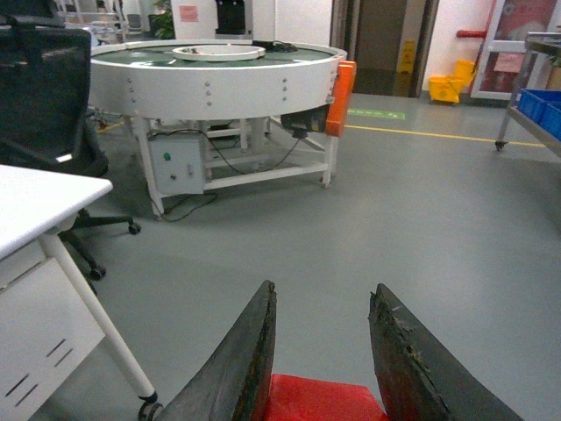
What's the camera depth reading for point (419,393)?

2.7 inches.

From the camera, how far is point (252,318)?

3.2 inches.

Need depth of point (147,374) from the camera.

48.0 inches.

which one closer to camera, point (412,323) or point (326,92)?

Point (412,323).

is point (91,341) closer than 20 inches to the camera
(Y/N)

N.

